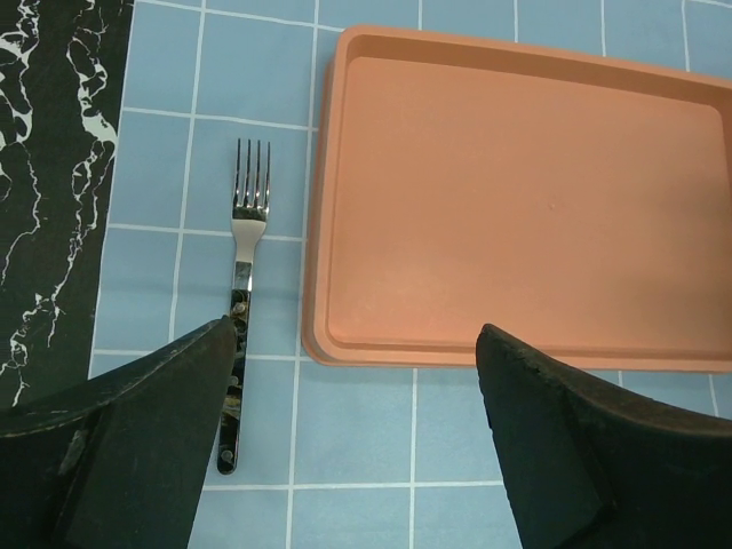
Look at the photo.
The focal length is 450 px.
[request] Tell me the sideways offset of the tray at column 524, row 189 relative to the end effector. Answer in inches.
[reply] 4.8 in to the right.
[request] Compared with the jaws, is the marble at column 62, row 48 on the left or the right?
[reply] Left.
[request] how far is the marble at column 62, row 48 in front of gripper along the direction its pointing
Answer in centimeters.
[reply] About 22.9 cm.
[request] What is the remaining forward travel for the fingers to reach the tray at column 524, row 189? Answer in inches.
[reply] About 7.1 in.
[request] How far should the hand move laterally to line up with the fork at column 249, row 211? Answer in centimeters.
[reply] 7.3 cm to the left.
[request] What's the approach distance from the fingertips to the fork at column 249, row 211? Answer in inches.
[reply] About 5.9 in.
